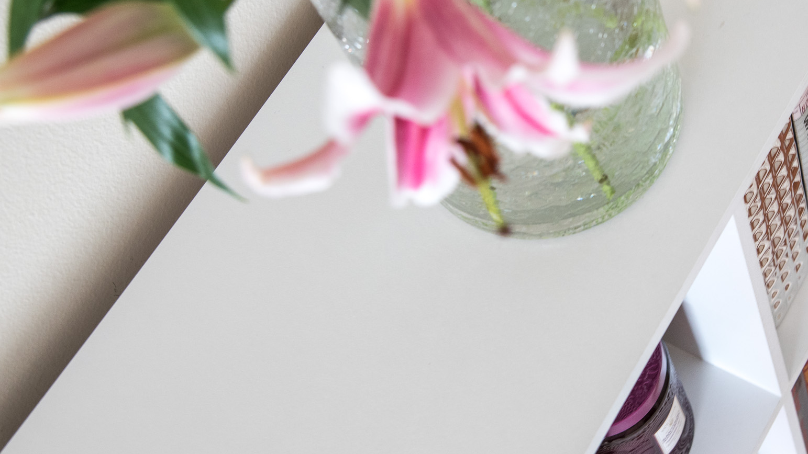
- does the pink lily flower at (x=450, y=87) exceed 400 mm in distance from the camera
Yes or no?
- yes
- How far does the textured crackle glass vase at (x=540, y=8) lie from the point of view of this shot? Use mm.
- 863 mm
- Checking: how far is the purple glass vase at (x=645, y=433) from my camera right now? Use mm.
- 1063 mm
